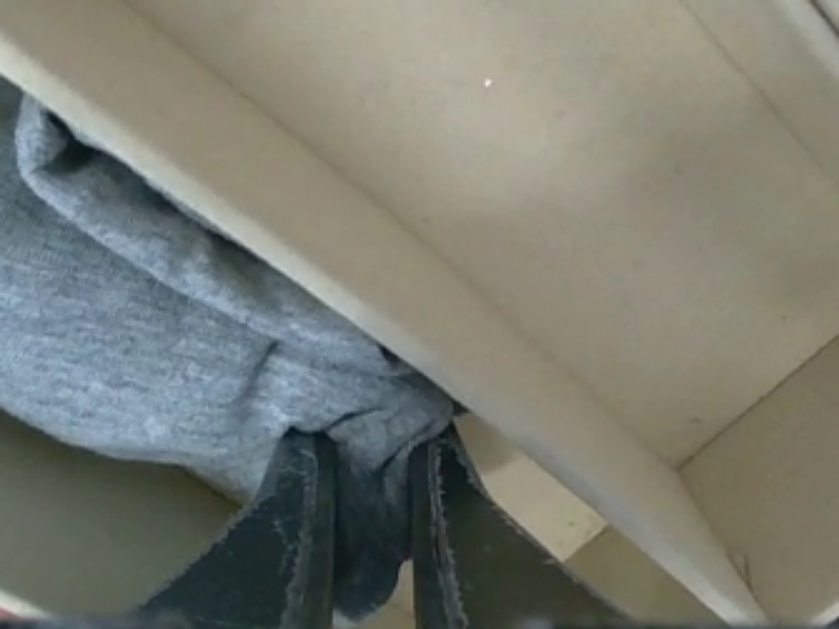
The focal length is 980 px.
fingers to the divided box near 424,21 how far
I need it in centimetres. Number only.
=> 6.1
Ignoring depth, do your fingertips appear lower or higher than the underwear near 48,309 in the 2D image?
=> lower
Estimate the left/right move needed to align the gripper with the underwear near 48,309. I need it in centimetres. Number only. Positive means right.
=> -3.9
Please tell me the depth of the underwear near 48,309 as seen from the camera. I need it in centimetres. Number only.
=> 11.5
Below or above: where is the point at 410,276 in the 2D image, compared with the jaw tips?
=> above
